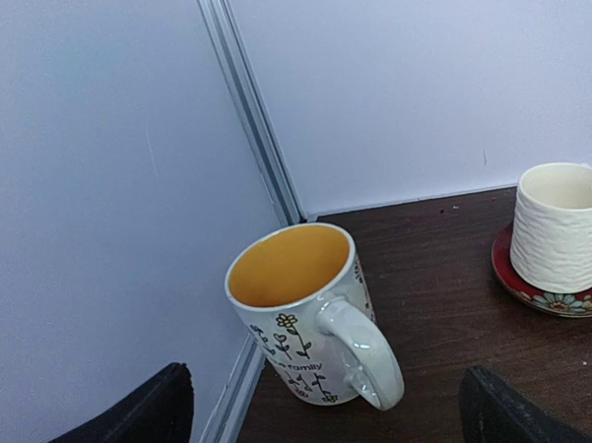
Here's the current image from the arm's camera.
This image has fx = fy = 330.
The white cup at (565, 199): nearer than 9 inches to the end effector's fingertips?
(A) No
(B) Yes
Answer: (A)
